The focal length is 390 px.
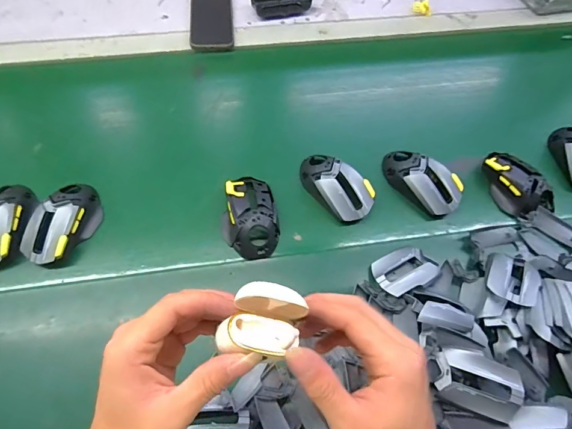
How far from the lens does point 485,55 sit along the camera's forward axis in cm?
71.2

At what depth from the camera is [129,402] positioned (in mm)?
226

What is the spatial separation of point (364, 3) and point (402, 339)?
2.316 ft

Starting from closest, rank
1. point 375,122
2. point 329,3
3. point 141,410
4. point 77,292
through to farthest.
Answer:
1. point 141,410
2. point 77,292
3. point 375,122
4. point 329,3

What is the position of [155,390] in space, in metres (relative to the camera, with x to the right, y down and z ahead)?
(-0.079, 0.106, 0.232)

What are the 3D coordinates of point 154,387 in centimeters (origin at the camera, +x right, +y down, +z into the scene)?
(-8.0, 10.5, 23.2)

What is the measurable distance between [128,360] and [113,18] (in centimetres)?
68.3

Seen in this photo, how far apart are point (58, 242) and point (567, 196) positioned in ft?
2.357

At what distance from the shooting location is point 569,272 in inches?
19.43

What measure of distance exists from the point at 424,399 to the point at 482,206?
40.8cm

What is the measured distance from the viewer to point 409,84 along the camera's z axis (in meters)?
0.675

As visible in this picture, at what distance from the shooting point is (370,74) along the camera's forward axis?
676 mm

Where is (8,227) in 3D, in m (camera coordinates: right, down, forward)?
(-0.341, 0.016, 0.456)

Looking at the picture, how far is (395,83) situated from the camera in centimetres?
67.5

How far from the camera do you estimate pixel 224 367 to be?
0.770 ft

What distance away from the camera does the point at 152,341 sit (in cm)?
23.2

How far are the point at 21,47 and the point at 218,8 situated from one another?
13.75 inches

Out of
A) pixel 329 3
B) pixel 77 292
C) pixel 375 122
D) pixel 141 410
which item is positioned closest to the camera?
pixel 141 410

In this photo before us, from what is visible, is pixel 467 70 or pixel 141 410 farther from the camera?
pixel 467 70

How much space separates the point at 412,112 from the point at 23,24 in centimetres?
70.8

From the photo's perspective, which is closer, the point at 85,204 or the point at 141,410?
the point at 141,410

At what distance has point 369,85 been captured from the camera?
0.676m

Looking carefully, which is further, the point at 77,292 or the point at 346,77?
the point at 346,77
